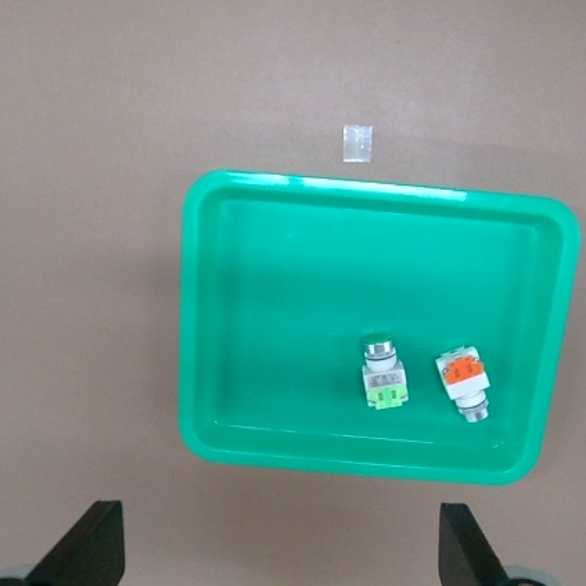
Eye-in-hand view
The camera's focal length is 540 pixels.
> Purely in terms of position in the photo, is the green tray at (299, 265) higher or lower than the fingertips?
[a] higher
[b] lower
[a] higher
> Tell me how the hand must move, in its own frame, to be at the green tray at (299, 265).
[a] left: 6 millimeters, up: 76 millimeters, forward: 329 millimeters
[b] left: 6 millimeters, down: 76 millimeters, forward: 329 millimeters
[a] left: 6 millimeters, up: 76 millimeters, forward: 329 millimeters
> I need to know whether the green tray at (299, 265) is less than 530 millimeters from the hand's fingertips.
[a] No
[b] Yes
[b] Yes
